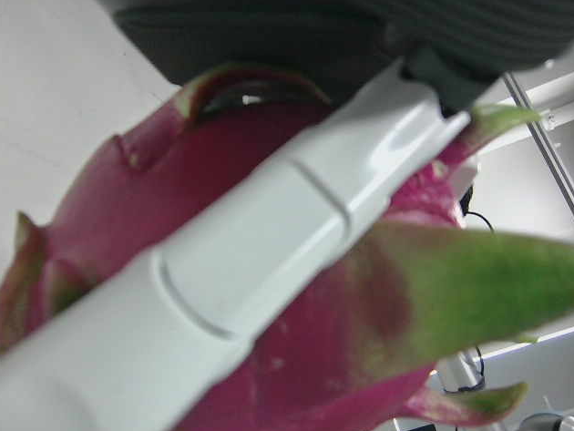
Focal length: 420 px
What's the camera depth reading for the spot at 437,128? In cm, please. Number only.
=> 7.6
What is the depth value of the spot at 492,42? In cm, please. Number only.
=> 6.6
Find the fruit. Give the pixel, then the depth in cm.
=> 223,179, 8.4 cm
